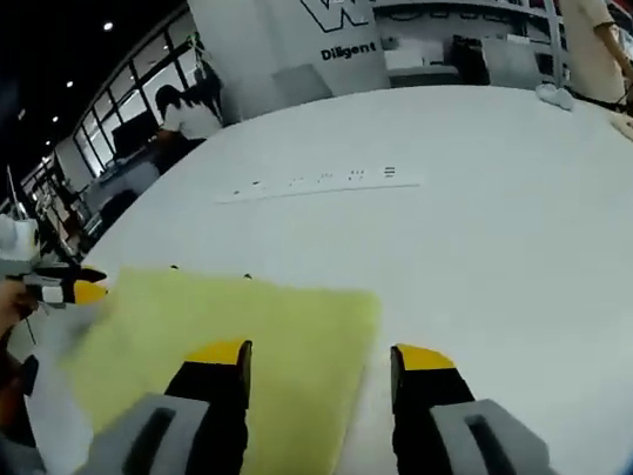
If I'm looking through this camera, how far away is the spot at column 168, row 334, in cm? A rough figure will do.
15
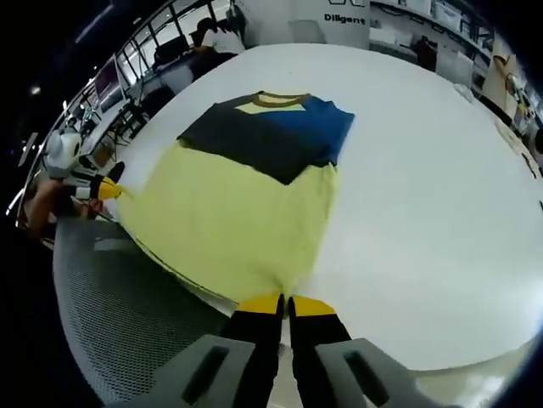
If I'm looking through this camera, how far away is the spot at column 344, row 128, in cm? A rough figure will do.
27
